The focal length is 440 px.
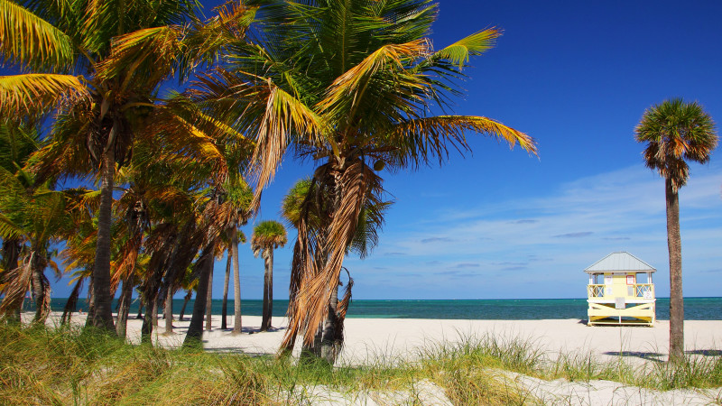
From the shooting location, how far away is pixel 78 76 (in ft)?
24.2

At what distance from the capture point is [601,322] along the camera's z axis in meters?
25.9

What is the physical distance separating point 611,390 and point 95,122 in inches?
353

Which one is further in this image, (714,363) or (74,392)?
(714,363)

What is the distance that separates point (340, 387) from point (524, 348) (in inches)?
116

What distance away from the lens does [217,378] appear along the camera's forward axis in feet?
13.9

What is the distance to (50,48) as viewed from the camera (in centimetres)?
684

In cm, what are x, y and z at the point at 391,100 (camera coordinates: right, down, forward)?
(43, -147, 630)

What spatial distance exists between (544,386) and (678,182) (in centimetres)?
1004

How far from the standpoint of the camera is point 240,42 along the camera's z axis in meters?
6.27

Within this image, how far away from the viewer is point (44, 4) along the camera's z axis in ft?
24.8

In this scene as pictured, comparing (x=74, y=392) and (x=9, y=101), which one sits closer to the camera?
(x=74, y=392)

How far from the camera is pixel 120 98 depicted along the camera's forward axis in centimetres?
804

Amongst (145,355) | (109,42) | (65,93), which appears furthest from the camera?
(109,42)

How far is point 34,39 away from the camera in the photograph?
679 centimetres

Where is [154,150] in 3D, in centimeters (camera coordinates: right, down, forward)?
(-458, -117, 976)

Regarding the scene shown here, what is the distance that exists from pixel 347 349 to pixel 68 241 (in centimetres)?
1041

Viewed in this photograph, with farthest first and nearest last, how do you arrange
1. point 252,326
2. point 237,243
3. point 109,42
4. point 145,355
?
1. point 252,326
2. point 237,243
3. point 109,42
4. point 145,355

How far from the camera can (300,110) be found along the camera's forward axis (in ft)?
18.0

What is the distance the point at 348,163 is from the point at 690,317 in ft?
174

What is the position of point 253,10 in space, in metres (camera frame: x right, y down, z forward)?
(-1.67, -2.99, 6.82)

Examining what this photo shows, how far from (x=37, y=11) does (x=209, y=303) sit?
18.5m
